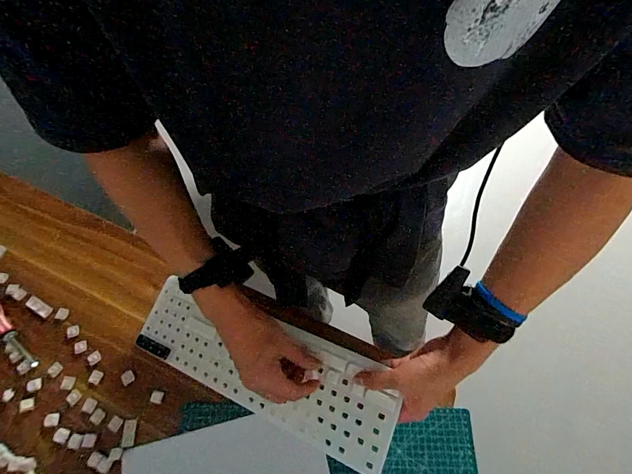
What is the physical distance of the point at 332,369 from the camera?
468 millimetres

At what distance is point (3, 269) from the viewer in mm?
676

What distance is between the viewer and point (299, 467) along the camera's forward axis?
508mm

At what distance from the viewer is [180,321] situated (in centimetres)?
57.5

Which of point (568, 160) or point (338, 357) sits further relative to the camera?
point (338, 357)

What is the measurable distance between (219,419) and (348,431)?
0.715 feet

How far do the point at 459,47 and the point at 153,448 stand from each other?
63.6 centimetres

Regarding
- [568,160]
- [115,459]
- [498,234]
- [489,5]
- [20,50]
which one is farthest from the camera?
[115,459]

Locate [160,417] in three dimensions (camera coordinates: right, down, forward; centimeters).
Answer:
(-24.8, 28.7, 54.8)

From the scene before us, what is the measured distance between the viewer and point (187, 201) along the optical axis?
1.338ft

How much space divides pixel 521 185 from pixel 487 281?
0.11 meters

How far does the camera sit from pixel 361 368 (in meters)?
0.46

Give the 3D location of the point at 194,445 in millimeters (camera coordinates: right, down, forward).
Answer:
(-183, 315, 520)

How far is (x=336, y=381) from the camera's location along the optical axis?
464mm

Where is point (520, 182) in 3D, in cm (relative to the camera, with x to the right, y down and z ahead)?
(22.5, -6.0, 38.0)

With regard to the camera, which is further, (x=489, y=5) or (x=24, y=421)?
(x=24, y=421)

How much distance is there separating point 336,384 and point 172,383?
29.1 centimetres

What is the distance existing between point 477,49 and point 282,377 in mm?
392

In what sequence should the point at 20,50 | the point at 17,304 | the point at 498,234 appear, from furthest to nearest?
the point at 17,304 → the point at 498,234 → the point at 20,50

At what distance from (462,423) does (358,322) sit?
0.43 metres

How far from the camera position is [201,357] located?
544mm

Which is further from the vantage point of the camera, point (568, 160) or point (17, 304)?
point (17, 304)

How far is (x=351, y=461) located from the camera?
17.00 inches
